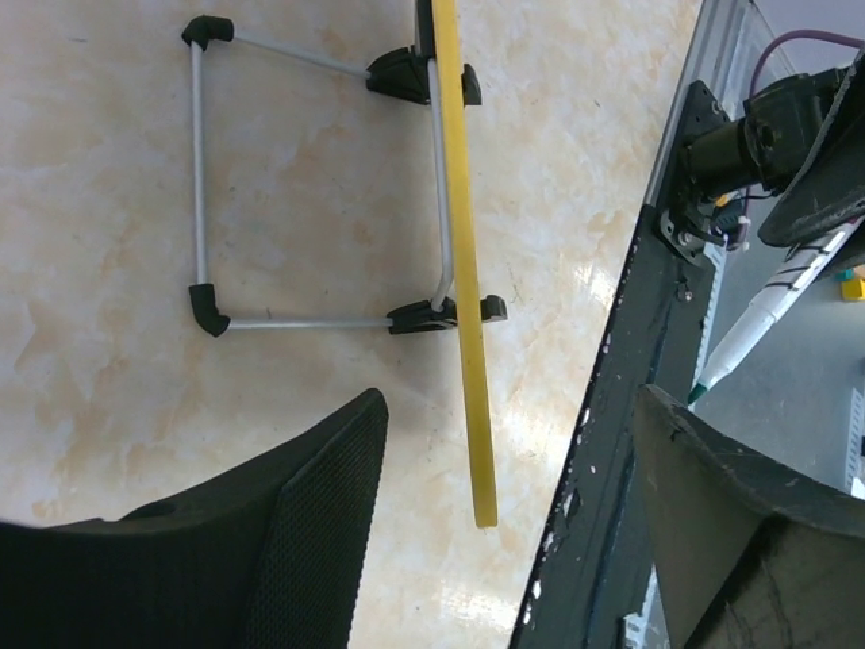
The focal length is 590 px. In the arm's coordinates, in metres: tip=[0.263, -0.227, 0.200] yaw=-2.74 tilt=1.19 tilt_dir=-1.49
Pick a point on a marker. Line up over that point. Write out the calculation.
Marker: at (804, 262)
Where the gripper would land: (278, 421)
Error right in the picture ≈ 0.079 m
Error up in the picture ≈ 0.043 m
Picture right, in the arm's axes = (cos(yaw), sin(yaw)) = (cos(-2.74), sin(-2.74)) = (-0.920, -0.391)
Picture up, in the arm's axes = (-sin(yaw), cos(yaw)) = (0.391, -0.920)
Move = error right × picture right + error up × picture up = 0.079 × (-0.920, -0.391) + 0.043 × (0.391, -0.920) = (-0.056, -0.070) m
Target = tip + move = (0.263, -0.227) + (-0.056, -0.070) = (0.207, -0.297) m
Length of the move = √((-0.056)² + (-0.070)²) = 0.090 m
Lined up to begin with (within 0.02 m)? 0.090 ≥ 0.02, so no
